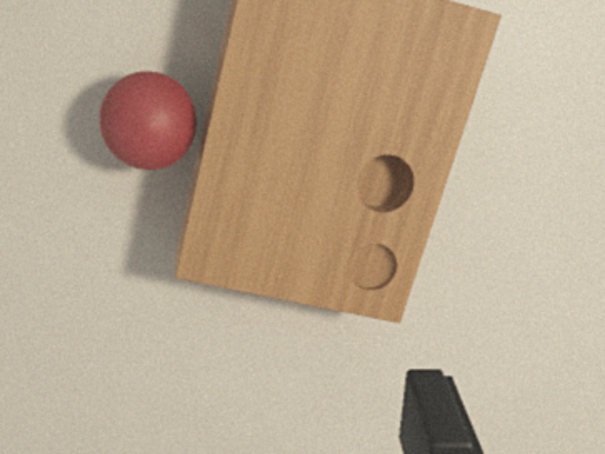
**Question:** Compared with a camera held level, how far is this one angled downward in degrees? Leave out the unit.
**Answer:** 73

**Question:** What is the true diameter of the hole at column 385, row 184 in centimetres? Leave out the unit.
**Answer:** 3.0

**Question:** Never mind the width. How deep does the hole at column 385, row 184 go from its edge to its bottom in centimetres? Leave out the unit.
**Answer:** 1.6

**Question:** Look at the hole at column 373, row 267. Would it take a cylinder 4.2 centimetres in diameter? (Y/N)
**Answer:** N.

